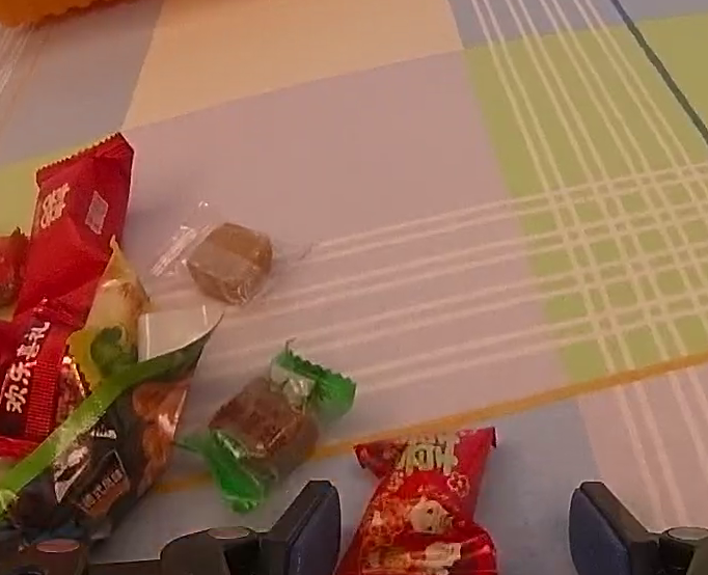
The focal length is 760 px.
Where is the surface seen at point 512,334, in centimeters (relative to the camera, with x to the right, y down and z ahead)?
(4.3, 1.3, 20.6)

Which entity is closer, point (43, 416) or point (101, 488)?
point (101, 488)

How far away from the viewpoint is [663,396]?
0.601ft

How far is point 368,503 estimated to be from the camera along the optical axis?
0.18m

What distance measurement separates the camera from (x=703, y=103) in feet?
0.86

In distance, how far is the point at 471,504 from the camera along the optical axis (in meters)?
0.16

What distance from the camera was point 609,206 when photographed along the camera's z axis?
0.764 feet

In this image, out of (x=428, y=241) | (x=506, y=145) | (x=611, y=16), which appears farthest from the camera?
(x=611, y=16)

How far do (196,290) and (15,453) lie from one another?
0.08m

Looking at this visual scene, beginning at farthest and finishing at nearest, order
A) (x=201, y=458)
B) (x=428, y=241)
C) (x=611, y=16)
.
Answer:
(x=611, y=16)
(x=428, y=241)
(x=201, y=458)

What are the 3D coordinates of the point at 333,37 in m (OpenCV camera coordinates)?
(-0.011, -0.112, 0.338)

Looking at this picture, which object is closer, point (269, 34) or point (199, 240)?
point (199, 240)

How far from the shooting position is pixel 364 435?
0.19 m

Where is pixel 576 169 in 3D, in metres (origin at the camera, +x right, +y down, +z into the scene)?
(0.073, -0.039, 0.247)

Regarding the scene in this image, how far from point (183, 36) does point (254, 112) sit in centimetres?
9.4

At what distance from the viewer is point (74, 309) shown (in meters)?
0.23

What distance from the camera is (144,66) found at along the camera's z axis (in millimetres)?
355

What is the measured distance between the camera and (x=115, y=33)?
388 millimetres

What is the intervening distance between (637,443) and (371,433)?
0.218ft

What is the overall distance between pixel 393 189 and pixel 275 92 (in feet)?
0.29

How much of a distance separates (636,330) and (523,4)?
19.2cm

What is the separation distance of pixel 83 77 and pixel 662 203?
10.95 inches
